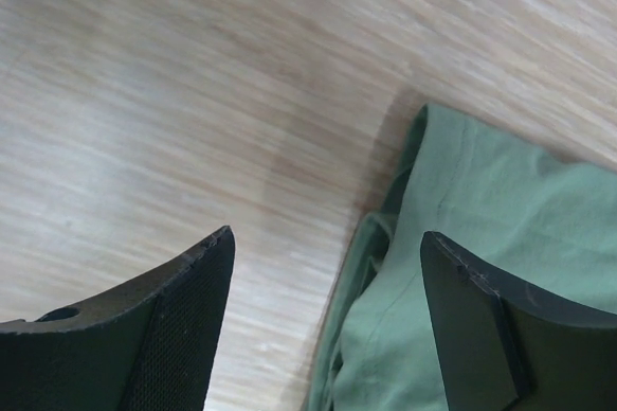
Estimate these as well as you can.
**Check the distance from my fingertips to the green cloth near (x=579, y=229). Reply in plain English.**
Straight-line range from the fingertips to the green cloth: 13.1 cm.

